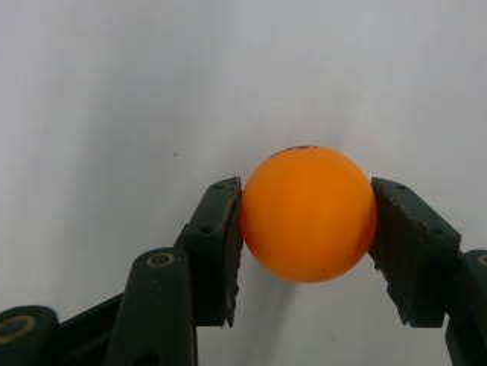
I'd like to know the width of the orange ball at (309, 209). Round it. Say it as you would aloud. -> four centimetres
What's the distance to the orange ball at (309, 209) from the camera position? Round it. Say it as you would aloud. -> eight centimetres
